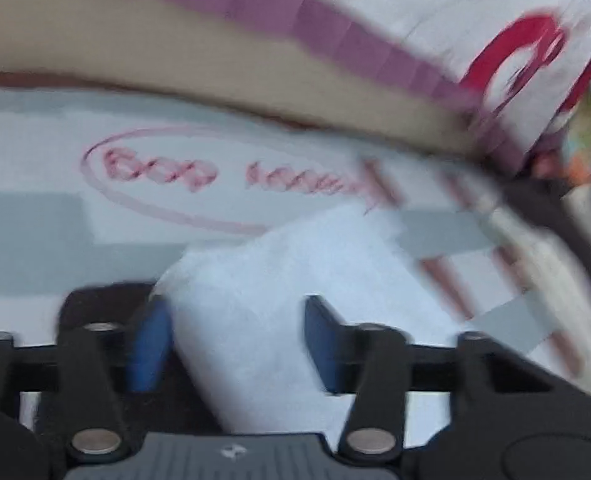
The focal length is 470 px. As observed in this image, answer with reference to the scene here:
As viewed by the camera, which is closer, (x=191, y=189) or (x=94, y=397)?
(x=94, y=397)

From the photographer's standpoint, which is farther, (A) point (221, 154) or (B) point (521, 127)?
(B) point (521, 127)

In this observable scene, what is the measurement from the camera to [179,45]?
32.7 centimetres

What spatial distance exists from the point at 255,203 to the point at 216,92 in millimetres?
114

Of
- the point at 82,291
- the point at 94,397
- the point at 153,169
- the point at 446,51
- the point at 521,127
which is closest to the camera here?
the point at 94,397

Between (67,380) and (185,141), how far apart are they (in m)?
0.286

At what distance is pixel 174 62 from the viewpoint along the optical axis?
0.339 metres

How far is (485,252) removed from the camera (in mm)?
571

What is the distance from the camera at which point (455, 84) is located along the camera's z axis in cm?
53.2

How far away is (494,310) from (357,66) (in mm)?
294

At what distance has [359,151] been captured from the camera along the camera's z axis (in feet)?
1.707

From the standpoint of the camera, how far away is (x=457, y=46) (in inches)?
18.85

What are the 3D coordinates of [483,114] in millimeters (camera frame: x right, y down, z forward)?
(260, -164, 589)

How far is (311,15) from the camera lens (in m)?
0.353

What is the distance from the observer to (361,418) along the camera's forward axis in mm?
71

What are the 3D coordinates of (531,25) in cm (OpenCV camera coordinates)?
(31.9, -26.7, 51.4)

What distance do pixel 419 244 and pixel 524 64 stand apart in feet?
1.047

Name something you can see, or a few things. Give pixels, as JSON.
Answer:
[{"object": "cloth", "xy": [288, 286]}]
